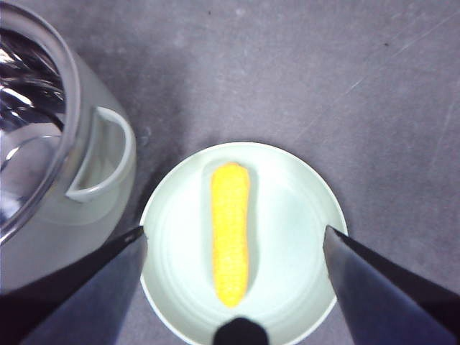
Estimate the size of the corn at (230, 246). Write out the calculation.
True size ~ 13.3 cm
Edge pixels: (230, 162), (230, 306)
Size in the image = 306 - 162 = 144 px
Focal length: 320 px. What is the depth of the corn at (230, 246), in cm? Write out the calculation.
Depth = focal length * true size / size in the image = 320 * 13.3 / 144 = 29.6 cm
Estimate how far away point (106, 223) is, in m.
0.295
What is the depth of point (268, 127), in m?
0.373
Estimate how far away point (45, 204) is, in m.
0.217
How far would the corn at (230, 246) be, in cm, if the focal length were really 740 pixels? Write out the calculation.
Depth = focal length * true size / size in the image = 740 * 13.3 / 144 = 68.3 cm
